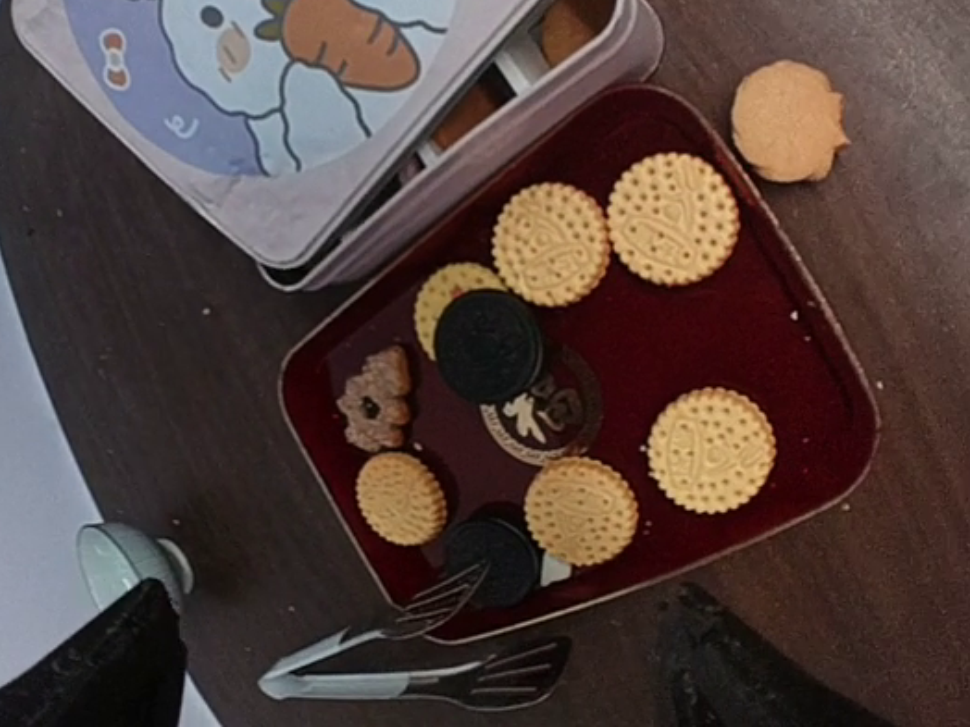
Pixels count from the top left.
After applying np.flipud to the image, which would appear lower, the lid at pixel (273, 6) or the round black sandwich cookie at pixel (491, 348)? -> The lid.
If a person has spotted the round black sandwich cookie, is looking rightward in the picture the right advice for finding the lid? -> No.
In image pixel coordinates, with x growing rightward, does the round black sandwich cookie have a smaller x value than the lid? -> No.
